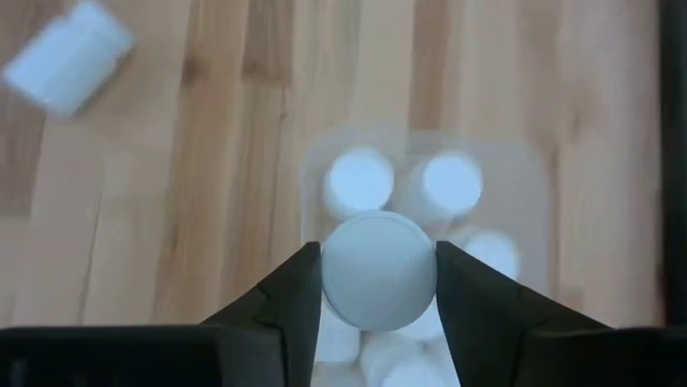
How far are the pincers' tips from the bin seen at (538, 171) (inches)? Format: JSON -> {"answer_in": 9.2}
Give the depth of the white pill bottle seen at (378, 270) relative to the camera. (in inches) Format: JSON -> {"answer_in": 4.0}
